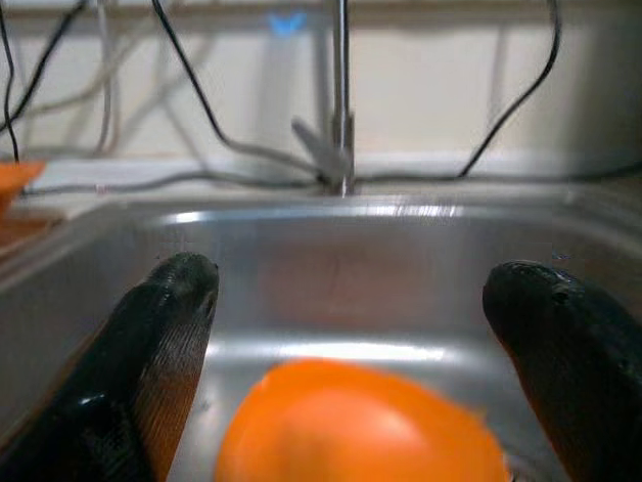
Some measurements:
(1) Tell me how far into the scene pixel column 406, row 181 sits, measured from the camera. A rough figure will do.
Solution: around 50 centimeters
(2) Please report the distance between the lens and pixel column 278, row 42. A rough figure will do.
Solution: around 46 centimeters
(3) Tell me which of the overturned bowl at column 354, row 427 and pixel column 505, row 179 sits nearer to the lens.
Solution: the overturned bowl at column 354, row 427
(4) the depth at pixel column 465, row 246? A rough figure will do.
Solution: around 43 centimeters
(5) Camera distance of pixel column 138, row 248? A rough figure will do.
Solution: around 40 centimeters
